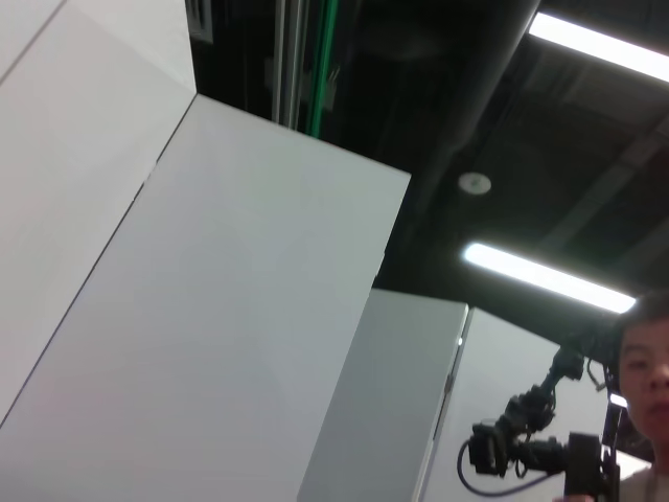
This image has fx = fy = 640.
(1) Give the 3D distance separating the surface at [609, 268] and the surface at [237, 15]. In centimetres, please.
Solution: 298.5 cm
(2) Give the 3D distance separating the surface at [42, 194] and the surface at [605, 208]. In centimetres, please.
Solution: 363.8 cm
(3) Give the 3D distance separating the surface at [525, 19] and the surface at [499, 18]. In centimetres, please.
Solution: 9.4 cm
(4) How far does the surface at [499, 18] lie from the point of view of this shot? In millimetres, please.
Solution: 2373 mm
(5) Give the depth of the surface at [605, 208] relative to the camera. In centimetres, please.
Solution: 378.9 cm
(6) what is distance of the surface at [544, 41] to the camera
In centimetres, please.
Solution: 256.7 cm
